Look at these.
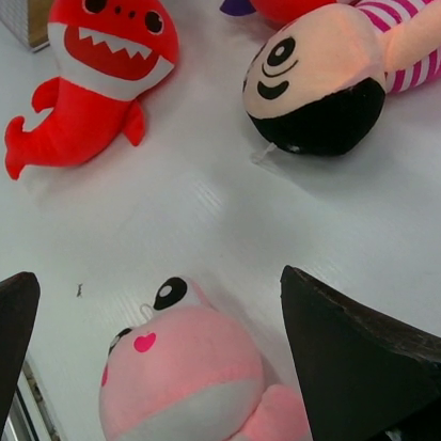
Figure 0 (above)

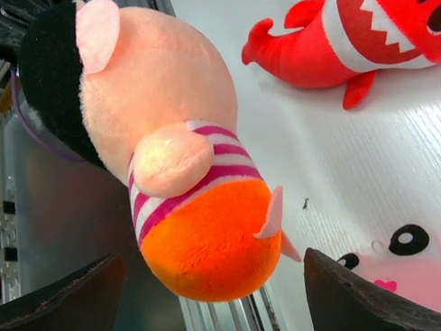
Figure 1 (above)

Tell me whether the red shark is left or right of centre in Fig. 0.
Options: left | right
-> left
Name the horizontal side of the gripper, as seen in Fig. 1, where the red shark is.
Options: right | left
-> right
